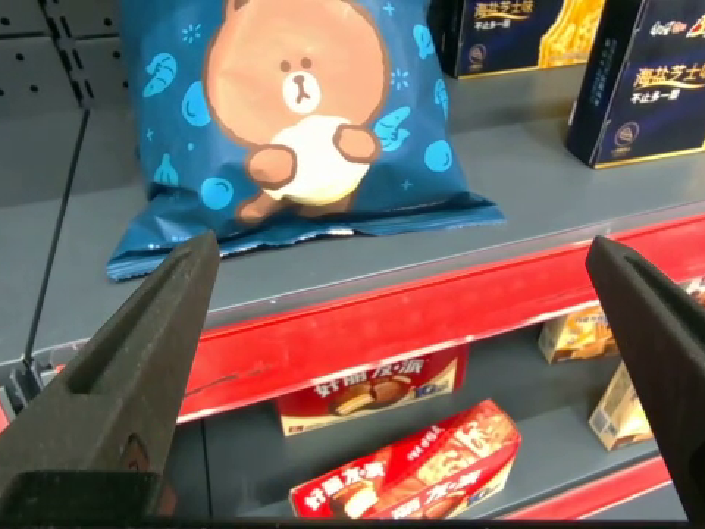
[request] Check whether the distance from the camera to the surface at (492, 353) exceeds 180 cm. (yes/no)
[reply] No
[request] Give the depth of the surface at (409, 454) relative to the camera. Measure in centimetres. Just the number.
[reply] 49.7
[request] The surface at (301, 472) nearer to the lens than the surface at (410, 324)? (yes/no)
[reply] No
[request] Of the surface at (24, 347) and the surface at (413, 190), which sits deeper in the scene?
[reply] surface at (413, 190)
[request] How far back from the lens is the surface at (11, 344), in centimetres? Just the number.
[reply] 21.7
